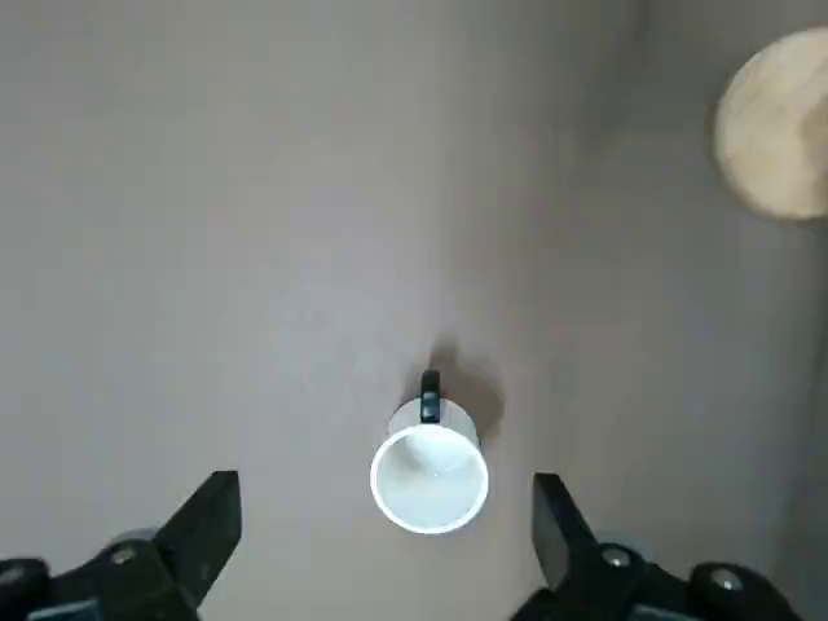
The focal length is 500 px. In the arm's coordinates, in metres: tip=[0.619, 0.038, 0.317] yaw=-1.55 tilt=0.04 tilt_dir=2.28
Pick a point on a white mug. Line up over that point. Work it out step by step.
White mug: at (430, 472)
Going straight down, the gripper lands at: (424, 320)
Error right in the picture ≈ 0.005 m
Error up in the picture ≈ -0.151 m
Picture right, in the arm's axes = (cos(yaw), sin(yaw)) = (cos(-1.55), sin(-1.55)) = (0.021, -1.000)
Picture up, in the arm's axes = (-sin(yaw), cos(yaw)) = (1.000, 0.021)
Move = error right * picture right + error up * picture up = 0.005 * (0.021, -1.000) + (-0.151) * (1.000, 0.021) = (-0.151, -0.008) m
New position = tip + move = (0.619, 0.038) + (-0.151, -0.008) = (0.468, 0.030) m
Length of the move = sqrt((-0.151)^2 + (-0.008)^2) = 0.151 m
Lined up before moving (within 0.02 m)? 0.151 >= 0.02, so no
